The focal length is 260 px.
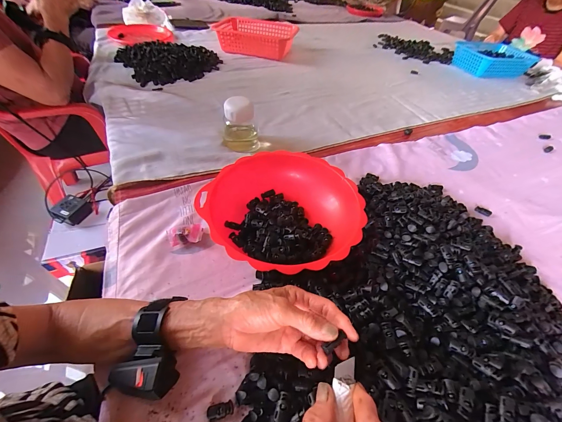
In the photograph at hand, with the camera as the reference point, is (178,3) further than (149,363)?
Yes

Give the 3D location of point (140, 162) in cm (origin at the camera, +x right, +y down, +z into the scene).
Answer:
(-29.8, -10.3, 54.2)

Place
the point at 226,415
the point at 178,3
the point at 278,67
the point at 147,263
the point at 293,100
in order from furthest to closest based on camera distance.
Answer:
the point at 178,3 → the point at 278,67 → the point at 293,100 → the point at 147,263 → the point at 226,415

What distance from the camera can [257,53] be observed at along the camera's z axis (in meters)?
0.939

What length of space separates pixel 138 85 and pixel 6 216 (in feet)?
2.816

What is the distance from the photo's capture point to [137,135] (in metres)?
0.597

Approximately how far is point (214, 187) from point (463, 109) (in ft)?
3.187

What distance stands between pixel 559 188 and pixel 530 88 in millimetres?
691

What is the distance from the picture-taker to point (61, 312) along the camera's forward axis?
11.88 inches

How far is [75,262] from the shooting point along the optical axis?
29.67 inches

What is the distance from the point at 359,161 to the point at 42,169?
38.39 inches

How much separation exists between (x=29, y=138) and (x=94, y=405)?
727 millimetres

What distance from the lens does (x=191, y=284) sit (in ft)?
1.243

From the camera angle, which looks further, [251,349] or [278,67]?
[278,67]

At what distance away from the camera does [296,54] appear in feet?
3.522

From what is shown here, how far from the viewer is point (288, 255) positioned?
0.373m

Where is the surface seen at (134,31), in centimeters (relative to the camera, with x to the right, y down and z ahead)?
(-58.6, -71.9, 102.2)

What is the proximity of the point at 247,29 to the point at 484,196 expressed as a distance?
106.8cm

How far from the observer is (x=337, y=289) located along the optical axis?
0.356 metres

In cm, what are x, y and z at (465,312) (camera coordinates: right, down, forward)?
(24.3, 13.4, 33.7)

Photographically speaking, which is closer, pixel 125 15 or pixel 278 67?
pixel 278 67

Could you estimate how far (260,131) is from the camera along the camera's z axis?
649 millimetres

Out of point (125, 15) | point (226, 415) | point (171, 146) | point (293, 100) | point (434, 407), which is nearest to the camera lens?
point (434, 407)
